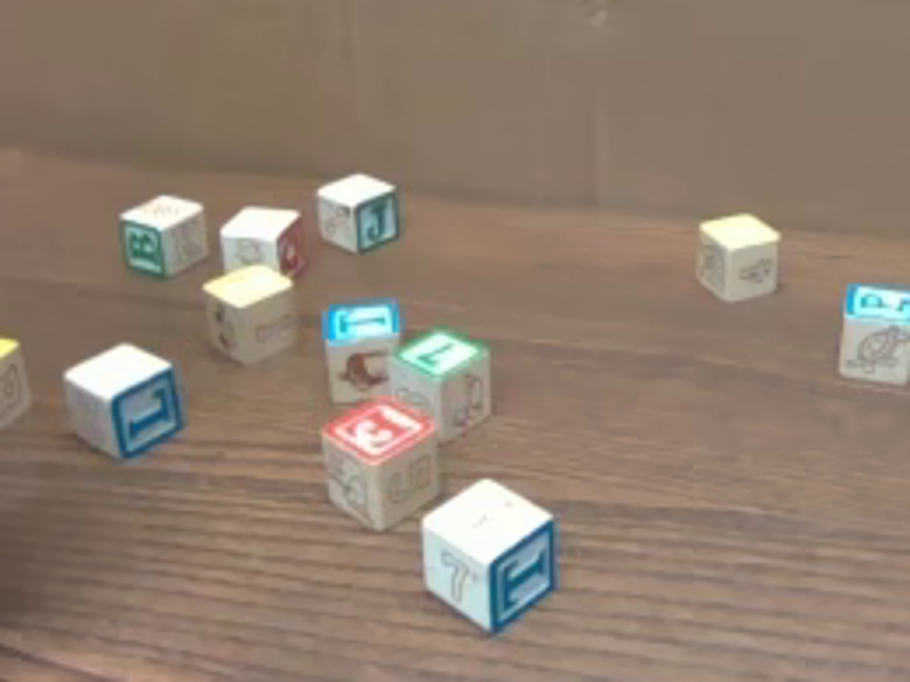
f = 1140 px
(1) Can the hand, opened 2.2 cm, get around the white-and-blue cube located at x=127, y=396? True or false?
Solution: False
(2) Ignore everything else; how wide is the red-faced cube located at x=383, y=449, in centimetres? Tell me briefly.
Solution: About 3.9 cm, judging by the image.
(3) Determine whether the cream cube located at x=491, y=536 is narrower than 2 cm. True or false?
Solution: False
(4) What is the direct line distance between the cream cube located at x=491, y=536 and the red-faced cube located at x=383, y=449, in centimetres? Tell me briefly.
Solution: ~6.2 cm
